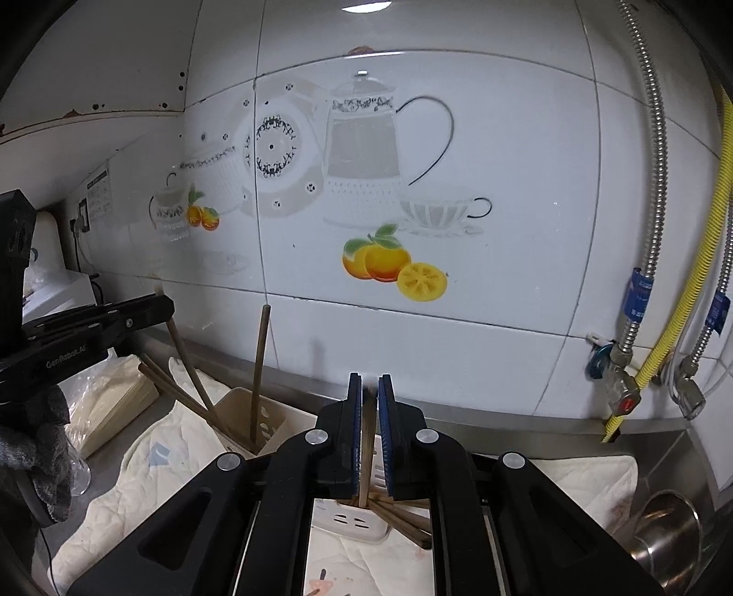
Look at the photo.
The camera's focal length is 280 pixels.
The quilted white cloth at column 151, row 472 appears at a camera distance of twenty-eight centimetres.
In this image, the depth of the chopstick at column 260, row 367 is roughly twenty-six centimetres.
The range from the camera to pixel column 471, row 222 is twenty-two centimetres.
Seen from the camera, pixel column 323, row 256 lies at a depth of twenty-seven centimetres.
A straight line from the quilted white cloth at column 151, row 472 to the chopstick at column 260, row 367 would be twenty-eight centimetres long.
Pixel column 416, row 432 is at a depth of eight centimetres.
